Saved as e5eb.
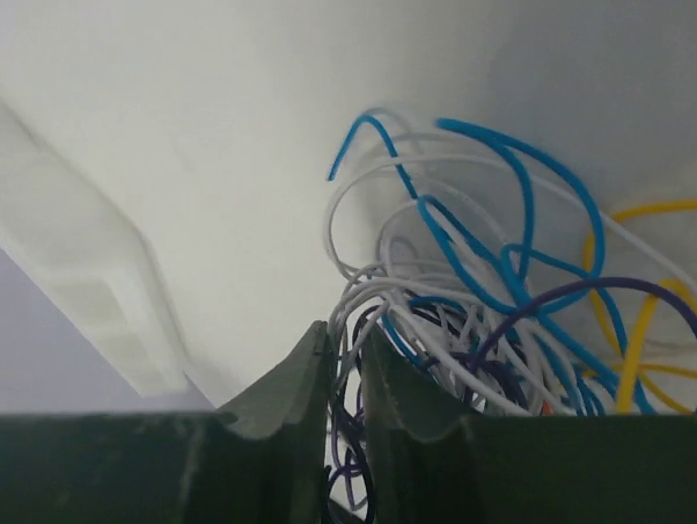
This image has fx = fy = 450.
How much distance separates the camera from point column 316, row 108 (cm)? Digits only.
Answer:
17.1
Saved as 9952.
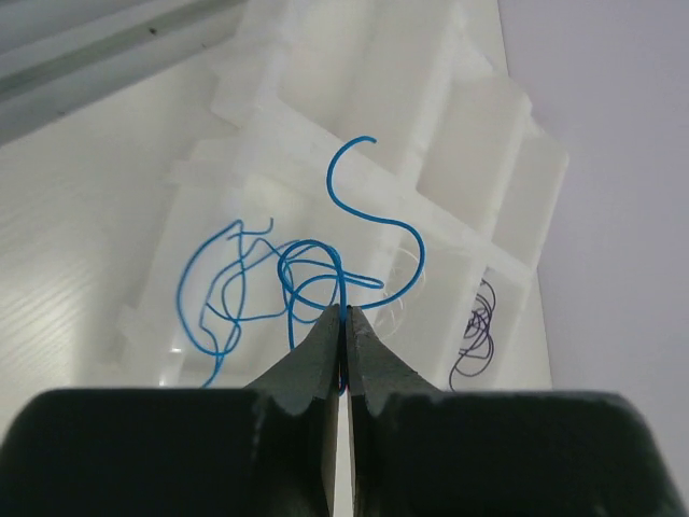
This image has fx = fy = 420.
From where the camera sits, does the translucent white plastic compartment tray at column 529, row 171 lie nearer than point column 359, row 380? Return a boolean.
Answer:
false
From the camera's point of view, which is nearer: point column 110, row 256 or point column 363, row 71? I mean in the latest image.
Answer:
point column 110, row 256
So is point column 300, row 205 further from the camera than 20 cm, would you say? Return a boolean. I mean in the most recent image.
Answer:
true
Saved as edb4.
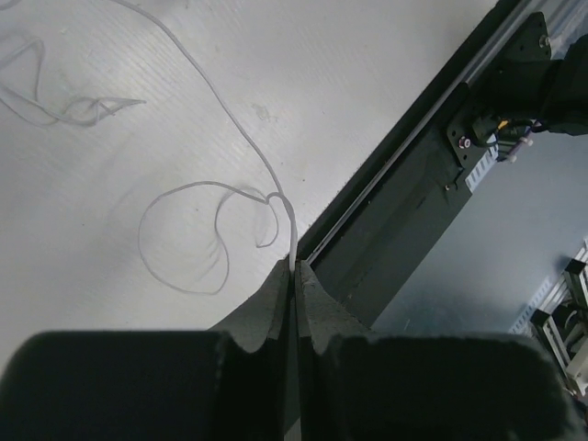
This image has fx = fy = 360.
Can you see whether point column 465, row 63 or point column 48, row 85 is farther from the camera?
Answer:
point column 465, row 63
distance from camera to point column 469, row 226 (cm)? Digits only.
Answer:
49.4
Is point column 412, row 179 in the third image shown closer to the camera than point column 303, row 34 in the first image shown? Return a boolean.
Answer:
false
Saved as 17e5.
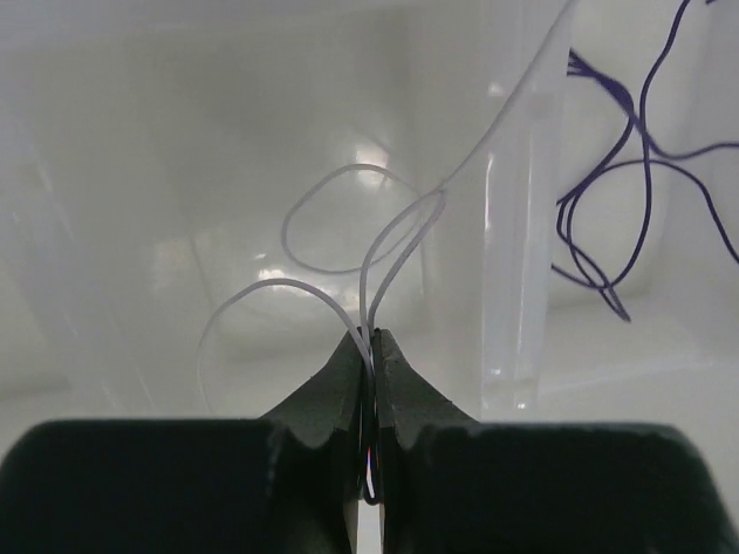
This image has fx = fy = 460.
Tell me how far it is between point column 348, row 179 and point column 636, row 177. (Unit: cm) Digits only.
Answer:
13.2
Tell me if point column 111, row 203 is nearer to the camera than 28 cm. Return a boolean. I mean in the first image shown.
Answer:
false
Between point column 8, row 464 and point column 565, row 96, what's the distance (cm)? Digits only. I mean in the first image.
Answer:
12.4
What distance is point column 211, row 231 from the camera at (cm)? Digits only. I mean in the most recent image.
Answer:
19.0
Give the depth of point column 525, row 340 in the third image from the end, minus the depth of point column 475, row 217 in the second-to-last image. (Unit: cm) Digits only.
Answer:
18.6
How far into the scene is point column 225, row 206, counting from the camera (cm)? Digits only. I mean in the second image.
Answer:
20.4
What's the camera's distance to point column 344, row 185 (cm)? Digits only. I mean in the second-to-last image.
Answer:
36.4
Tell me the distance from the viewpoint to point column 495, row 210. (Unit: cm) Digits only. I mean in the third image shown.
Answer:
51.4
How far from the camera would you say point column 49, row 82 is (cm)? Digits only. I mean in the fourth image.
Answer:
15.9
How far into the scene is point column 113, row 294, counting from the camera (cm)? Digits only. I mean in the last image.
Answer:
19.7
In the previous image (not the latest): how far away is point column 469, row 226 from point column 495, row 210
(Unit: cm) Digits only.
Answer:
5.7
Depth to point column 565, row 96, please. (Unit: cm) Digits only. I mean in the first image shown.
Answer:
11.1
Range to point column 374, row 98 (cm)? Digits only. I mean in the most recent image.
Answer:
17.4
